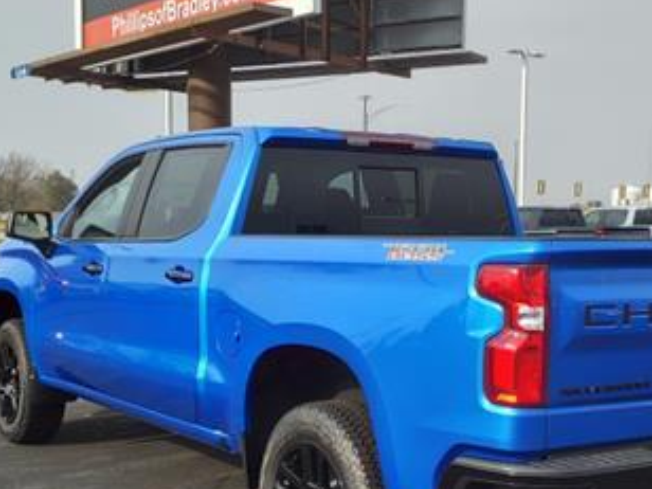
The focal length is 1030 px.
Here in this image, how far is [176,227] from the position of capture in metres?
5.21

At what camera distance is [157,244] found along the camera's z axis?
17.1ft

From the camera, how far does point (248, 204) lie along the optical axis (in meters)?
4.81

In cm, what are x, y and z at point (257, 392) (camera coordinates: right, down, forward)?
(-30, 64, 444)

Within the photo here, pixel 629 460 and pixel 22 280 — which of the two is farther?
pixel 22 280

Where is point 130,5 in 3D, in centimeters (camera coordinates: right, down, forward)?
(-423, -516, 2264)

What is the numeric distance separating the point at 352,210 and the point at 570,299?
6.85 feet

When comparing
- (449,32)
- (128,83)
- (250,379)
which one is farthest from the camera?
(128,83)

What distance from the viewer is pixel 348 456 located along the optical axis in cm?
372

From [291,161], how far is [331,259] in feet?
4.01

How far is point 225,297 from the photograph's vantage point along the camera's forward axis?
4.52 meters

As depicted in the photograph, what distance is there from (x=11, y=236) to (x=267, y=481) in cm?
320

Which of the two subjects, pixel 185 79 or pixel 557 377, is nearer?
pixel 557 377

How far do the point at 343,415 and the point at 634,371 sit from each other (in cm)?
109

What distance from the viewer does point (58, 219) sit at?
21.5 ft

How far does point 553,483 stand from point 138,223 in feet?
10.3

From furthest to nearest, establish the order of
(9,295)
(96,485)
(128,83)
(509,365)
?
(128,83), (9,295), (96,485), (509,365)

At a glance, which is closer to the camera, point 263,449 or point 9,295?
point 263,449

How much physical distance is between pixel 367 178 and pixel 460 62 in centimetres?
1610

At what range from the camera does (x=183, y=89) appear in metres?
24.8

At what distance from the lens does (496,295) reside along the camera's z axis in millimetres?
3191

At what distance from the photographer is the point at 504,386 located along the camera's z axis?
3.16m

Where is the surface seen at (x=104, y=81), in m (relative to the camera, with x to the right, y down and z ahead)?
(-5.20, -3.83, 24.59)
